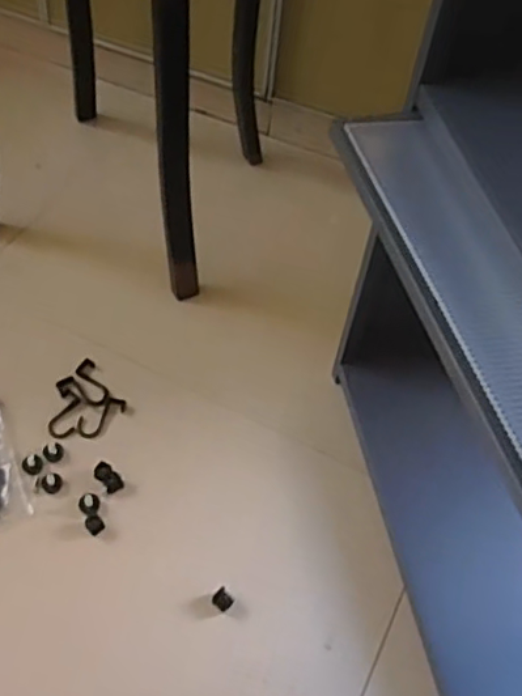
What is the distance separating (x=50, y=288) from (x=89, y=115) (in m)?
0.33

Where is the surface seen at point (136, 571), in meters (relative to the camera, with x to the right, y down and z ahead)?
(-0.115, 0.205, 0.672)

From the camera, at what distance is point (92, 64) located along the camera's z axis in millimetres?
1011

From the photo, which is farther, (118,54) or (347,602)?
(118,54)

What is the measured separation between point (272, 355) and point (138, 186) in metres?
0.37

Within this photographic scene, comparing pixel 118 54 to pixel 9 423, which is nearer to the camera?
pixel 9 423

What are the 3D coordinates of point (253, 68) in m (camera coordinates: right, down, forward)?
(-0.011, -0.358, 0.930)

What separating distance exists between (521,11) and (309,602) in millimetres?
493

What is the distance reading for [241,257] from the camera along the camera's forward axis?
42.84 inches

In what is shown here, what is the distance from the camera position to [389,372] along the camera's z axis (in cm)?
75.0

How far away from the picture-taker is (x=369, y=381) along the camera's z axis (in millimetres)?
765

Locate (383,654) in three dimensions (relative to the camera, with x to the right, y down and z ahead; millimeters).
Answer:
(101, 258, 640)

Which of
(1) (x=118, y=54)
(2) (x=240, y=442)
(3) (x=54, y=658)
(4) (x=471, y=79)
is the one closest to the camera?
(4) (x=471, y=79)

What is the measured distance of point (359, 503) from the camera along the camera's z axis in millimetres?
705

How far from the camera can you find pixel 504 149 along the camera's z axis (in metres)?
0.55

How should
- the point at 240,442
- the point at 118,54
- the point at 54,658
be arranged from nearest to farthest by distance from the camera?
the point at 54,658 → the point at 240,442 → the point at 118,54

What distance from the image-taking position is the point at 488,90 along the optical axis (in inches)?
20.97

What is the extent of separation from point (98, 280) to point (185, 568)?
0.44m

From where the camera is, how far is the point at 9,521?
685 mm

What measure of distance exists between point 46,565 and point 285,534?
22.3 cm

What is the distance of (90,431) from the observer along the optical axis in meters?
0.76

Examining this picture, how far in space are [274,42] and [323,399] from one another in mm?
484

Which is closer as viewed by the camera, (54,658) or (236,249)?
(54,658)
